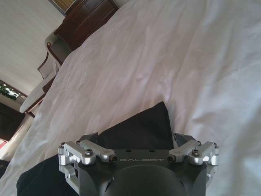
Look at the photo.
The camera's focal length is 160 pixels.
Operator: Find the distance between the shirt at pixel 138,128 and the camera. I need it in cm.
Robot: 34.0
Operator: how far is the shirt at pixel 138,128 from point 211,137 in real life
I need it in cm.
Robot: 14.7
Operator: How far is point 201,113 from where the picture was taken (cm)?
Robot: 26.1
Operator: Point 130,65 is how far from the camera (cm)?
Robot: 57.2
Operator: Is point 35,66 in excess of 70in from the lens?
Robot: Yes
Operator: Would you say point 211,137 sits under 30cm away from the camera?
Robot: Yes
